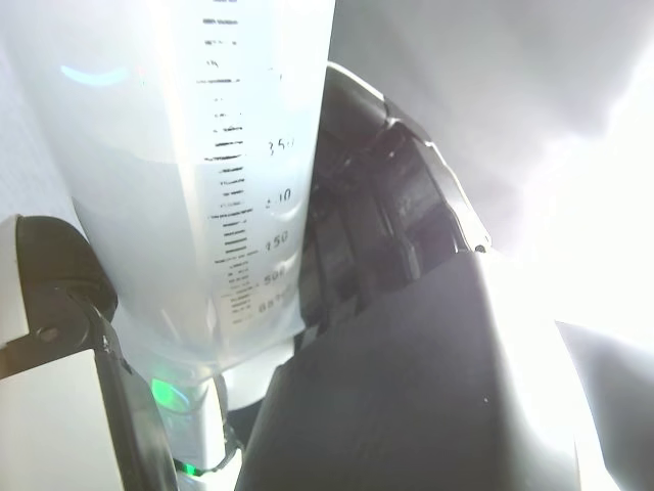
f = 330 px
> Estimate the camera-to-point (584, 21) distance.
Around 0.237 m.
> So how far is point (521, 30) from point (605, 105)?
Around 0.089 m.
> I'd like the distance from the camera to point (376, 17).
Around 0.286 m.
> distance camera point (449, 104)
Around 0.297 m.
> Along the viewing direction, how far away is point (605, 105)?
Around 0.257 m.
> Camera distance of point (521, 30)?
Around 0.253 m.
